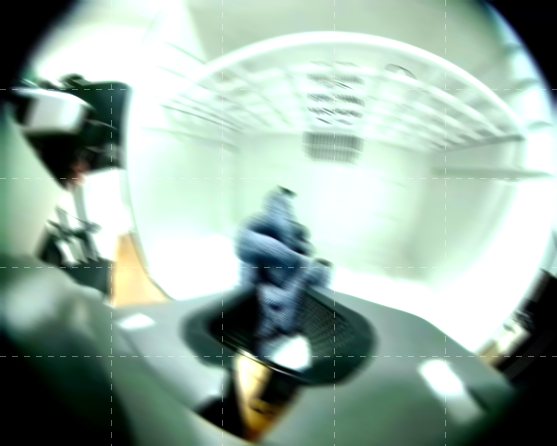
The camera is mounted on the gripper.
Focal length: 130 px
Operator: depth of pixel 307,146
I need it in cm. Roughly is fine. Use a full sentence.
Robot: In this image, the depth of pixel 307,146 is roughly 21 cm.
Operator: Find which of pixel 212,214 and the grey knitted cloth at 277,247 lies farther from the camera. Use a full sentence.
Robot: Between the grey knitted cloth at 277,247 and pixel 212,214, the one that lies farther from the camera is pixel 212,214.
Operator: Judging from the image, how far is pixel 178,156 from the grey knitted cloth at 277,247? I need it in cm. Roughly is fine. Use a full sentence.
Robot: The actual distance between pixel 178,156 and the grey knitted cloth at 277,247 is close to 17 cm.
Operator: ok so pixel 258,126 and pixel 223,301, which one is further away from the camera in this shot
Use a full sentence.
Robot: When pixel 258,126 and pixel 223,301 are compared by camera distance, the farther is pixel 258,126.
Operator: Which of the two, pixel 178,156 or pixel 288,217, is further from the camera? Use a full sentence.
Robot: Looking at pixel 178,156 and pixel 288,217, the one further back is pixel 178,156.
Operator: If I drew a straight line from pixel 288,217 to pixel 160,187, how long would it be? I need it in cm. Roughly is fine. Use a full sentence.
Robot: The segment joining pixel 288,217 and pixel 160,187 has a length of 16 cm.
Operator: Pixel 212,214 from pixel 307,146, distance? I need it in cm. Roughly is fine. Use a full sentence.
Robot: The vector from pixel 212,214 to pixel 307,146 has a length of 21 cm.
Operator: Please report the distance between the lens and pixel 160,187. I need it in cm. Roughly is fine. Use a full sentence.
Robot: Seen from the camera, pixel 160,187 lies at a depth of 12 cm.
